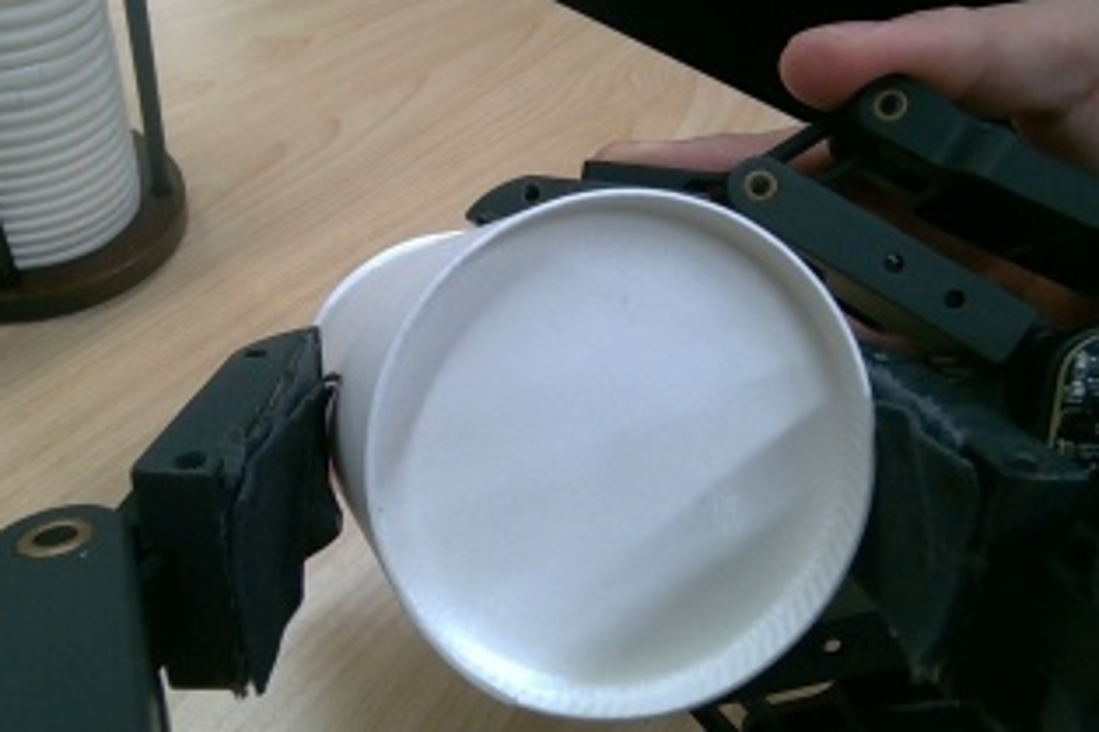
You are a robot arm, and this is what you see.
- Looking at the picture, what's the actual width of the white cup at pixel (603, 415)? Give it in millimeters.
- 58 mm
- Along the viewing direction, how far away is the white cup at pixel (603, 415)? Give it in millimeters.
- 87 mm
